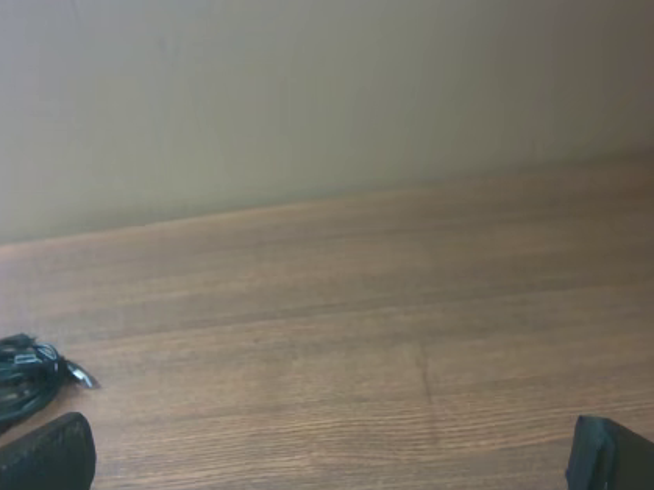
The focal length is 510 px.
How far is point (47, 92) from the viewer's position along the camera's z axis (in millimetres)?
567

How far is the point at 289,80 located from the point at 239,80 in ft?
0.181

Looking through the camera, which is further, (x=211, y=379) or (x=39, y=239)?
(x=39, y=239)

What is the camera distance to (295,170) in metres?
0.617

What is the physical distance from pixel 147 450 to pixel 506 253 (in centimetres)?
33.0

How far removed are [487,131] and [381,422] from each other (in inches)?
16.23

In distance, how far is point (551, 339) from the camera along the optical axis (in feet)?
1.137

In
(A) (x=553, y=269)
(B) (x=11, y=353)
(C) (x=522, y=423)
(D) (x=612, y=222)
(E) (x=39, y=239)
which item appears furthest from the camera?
(E) (x=39, y=239)

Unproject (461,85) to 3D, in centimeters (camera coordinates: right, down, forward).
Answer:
(15.3, -18.2, 57.5)

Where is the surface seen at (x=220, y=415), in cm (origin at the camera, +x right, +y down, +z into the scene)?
(-6.9, 11.2, 33.1)

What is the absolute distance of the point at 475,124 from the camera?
23.41 inches

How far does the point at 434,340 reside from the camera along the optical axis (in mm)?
365

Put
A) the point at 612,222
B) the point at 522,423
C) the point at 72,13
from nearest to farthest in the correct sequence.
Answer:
the point at 522,423
the point at 612,222
the point at 72,13

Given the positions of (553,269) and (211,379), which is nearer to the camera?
(211,379)

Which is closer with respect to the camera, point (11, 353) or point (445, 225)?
point (11, 353)

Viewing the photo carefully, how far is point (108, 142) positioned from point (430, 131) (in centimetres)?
37.6

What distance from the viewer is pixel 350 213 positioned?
573 millimetres

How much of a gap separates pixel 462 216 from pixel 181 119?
13.12 inches

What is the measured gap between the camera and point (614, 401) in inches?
11.51

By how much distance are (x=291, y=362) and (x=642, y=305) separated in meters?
0.262

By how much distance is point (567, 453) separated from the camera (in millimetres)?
268

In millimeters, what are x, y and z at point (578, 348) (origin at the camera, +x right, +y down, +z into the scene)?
(170, 70, 335)

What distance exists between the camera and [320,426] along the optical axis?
31.1cm
